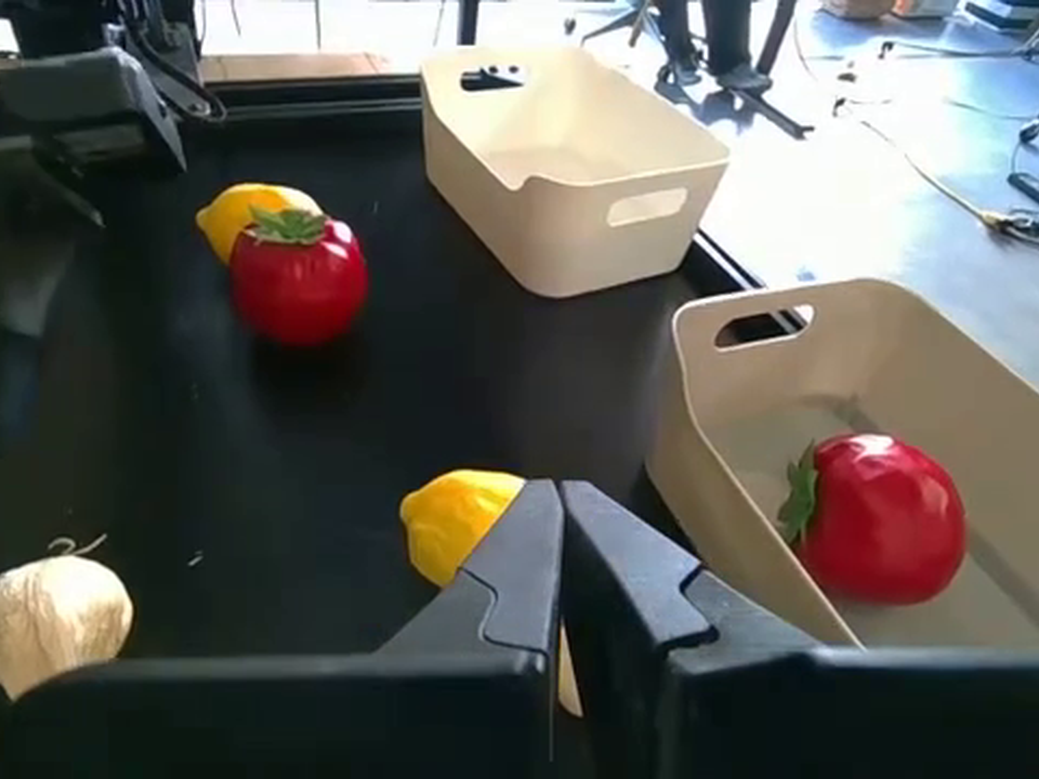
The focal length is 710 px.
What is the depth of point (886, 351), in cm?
34.5
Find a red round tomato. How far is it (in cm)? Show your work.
Position in the image: (879, 516)
Edges: (872, 436), (872, 604)
Size in the image = 604 − 436 = 168 px
True size ≈ 6.5 cm
Depth = focal length × true size ÷ size in the image = 710 × 6.5 ÷ 168 = 27.5 cm
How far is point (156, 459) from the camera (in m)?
0.307
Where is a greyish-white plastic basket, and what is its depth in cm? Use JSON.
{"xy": [1007, 433], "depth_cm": 30.0}
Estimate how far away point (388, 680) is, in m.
0.035
